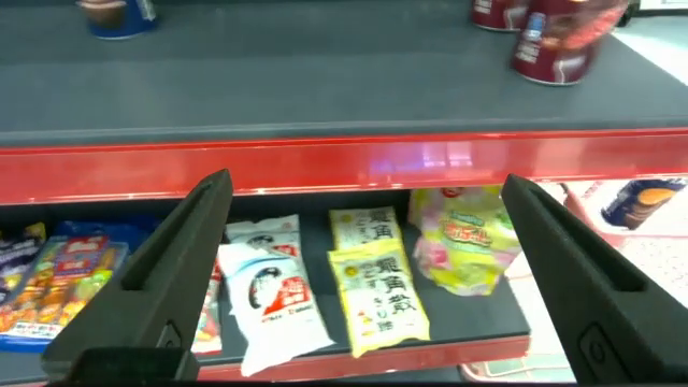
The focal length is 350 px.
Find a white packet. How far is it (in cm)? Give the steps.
Location: (275, 312)
Opposite edges: (243, 243), (288, 360)
Size in pixels = √((288 − 243)² + (360 − 243)²) = 125 px
Real size ≈ 19.4 cm
Distance = focal length × real size ÷ size in pixels = 350 × 19.4 ÷ 125 = 54.3 cm
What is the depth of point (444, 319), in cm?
58.2
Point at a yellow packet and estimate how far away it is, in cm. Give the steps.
Location: (385, 316)
Opposite edges: (367, 243), (392, 345)
Size in pixels = √((392 − 367)² + (345 − 243)²) = 105 px
Real size ≈ 18.2 cm
Distance = focal length × real size ÷ size in pixels = 350 × 18.2 ÷ 105 = 60.7 cm
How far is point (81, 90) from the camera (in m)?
0.288
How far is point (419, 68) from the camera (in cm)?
31.8
